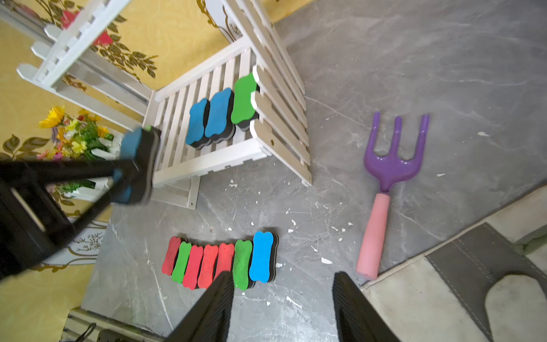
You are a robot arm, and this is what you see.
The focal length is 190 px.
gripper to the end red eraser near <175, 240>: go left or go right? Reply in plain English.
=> Pretty sure it's left.
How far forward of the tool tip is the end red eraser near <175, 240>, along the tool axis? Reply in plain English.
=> Estimated 0.246 metres.
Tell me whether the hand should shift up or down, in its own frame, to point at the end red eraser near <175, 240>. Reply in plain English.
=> Move the gripper down.
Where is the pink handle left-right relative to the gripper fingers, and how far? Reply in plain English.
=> That's 0.121 metres right.
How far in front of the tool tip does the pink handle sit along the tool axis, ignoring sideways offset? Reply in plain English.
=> The pink handle: 0.127 metres.
